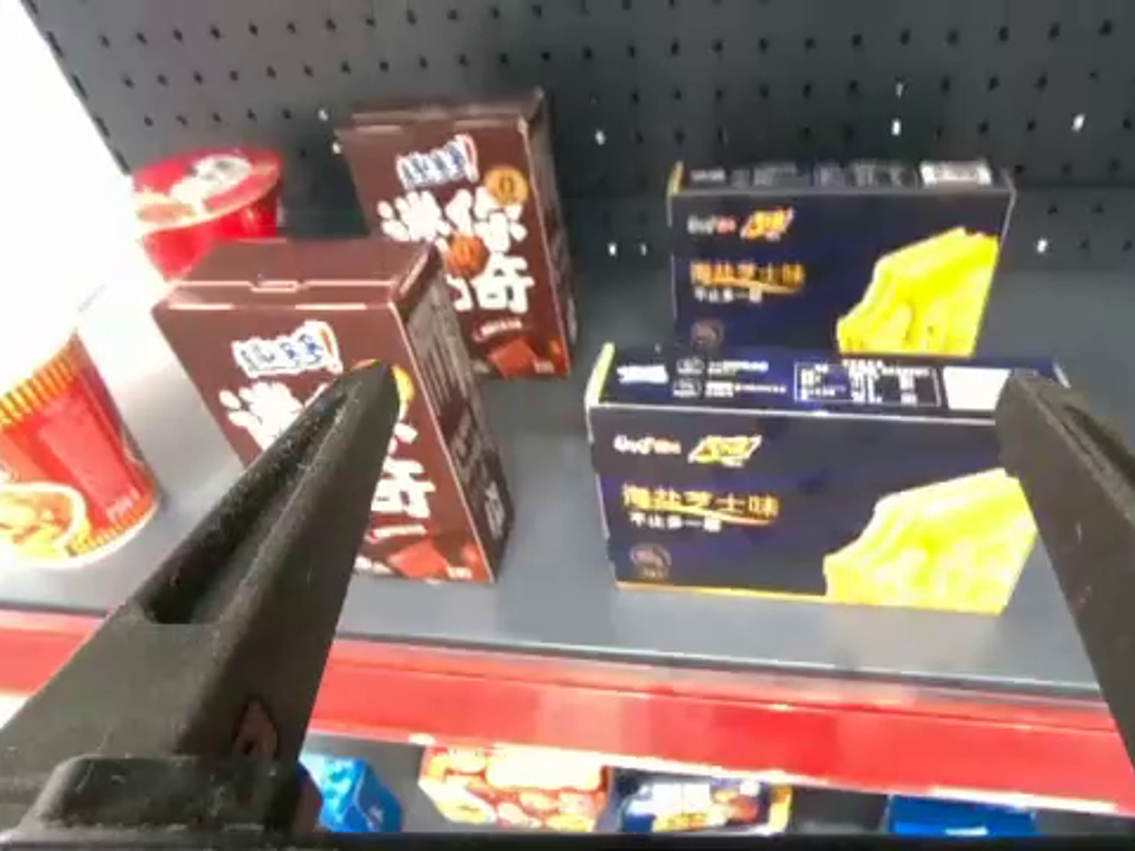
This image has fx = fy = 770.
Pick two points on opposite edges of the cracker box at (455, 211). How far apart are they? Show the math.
Actual size: about 14.3 cm
Edge pixels: (438, 102), (480, 373)
Size in the image = sqrt((480 - 438)^2 + (373 - 102)^2) = 274 px
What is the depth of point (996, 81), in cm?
41.1
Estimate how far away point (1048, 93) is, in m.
0.410
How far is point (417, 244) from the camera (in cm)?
25.4
